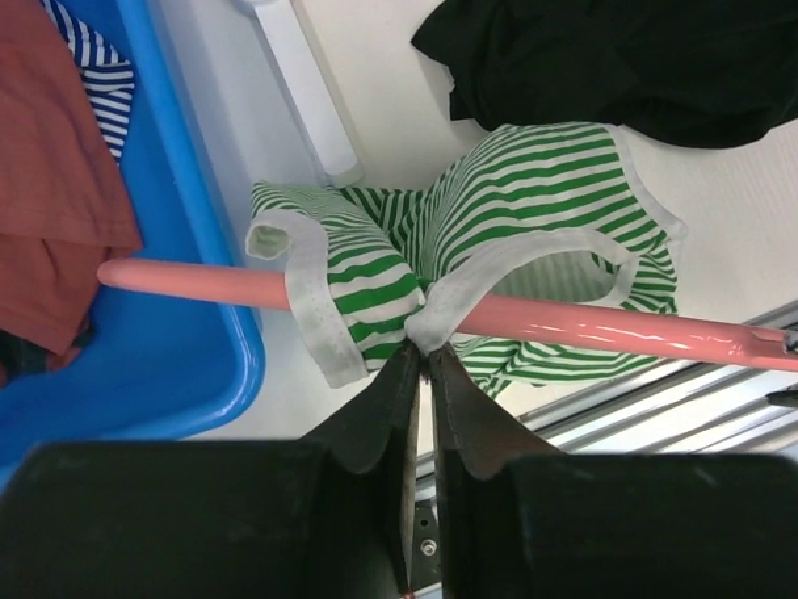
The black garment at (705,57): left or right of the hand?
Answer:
Right
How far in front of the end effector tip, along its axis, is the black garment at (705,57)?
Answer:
32.5cm
